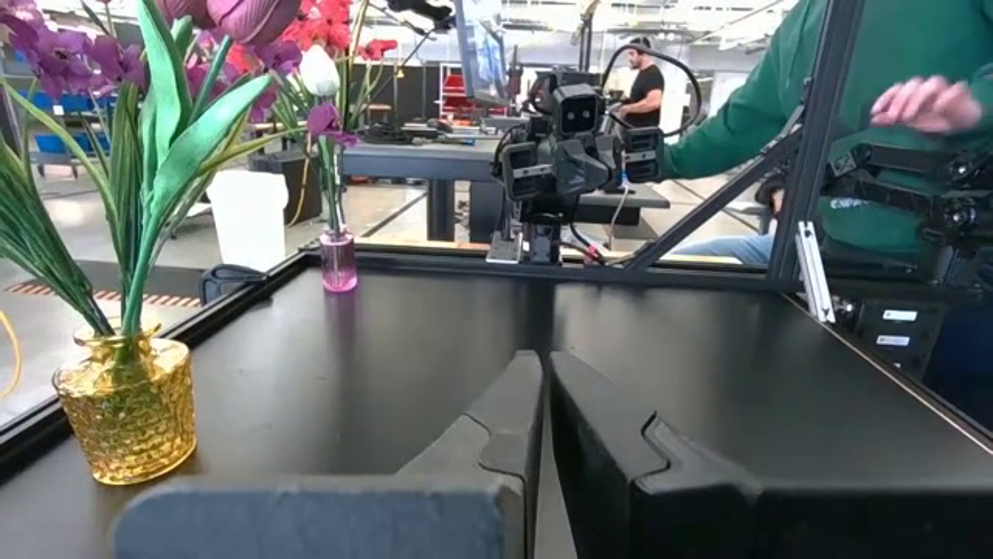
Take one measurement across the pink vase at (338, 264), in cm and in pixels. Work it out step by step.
Physical size ~ 7.9 cm
Endpoints: (336, 232), (341, 291)
Apparent size = sqrt((341 - 336)**2 + (291 - 232)**2) = 59 px
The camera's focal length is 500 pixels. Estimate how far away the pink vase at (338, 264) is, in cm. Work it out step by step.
Distance = focal length * physical size / apparent size = 500 * 7.9 / 59 = 66.9 cm
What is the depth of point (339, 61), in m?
0.542
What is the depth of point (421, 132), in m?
1.376
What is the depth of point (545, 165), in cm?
57.0
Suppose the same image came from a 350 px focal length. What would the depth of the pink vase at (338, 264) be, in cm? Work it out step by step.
Distance = focal length * physical size / apparent size = 350 * 7.9 / 59 = 46.9 cm
